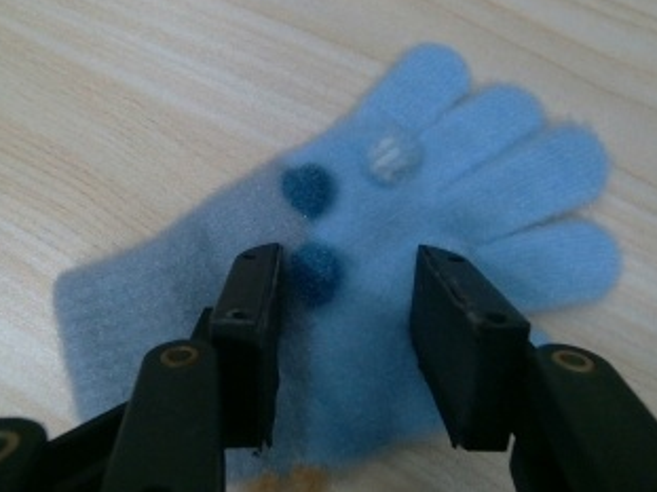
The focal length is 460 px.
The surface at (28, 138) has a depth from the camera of 120 millimeters.
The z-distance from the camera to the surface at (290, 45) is 125 millimeters.
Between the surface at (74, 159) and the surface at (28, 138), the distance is 15 millimeters.
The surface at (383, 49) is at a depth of 125 millimeters.
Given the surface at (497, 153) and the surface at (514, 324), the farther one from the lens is the surface at (497, 153).
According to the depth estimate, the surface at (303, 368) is 98 millimeters from the camera.
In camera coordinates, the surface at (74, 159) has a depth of 119 millimeters.
